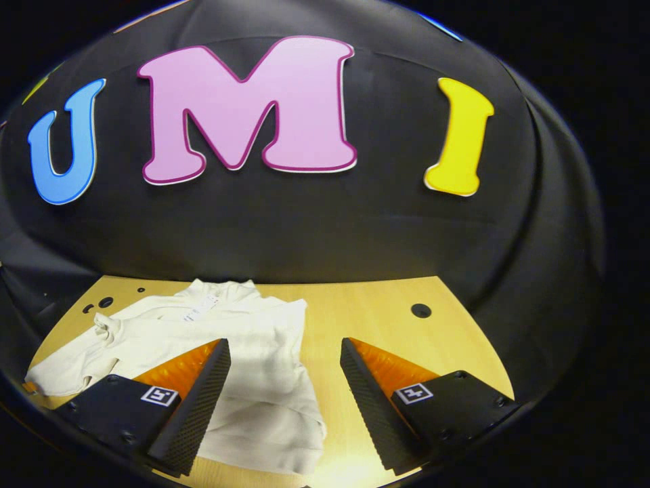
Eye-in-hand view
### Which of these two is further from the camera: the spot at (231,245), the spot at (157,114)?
spot at (231,245)

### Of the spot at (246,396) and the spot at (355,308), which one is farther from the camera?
spot at (355,308)

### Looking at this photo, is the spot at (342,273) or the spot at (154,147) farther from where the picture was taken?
spot at (342,273)

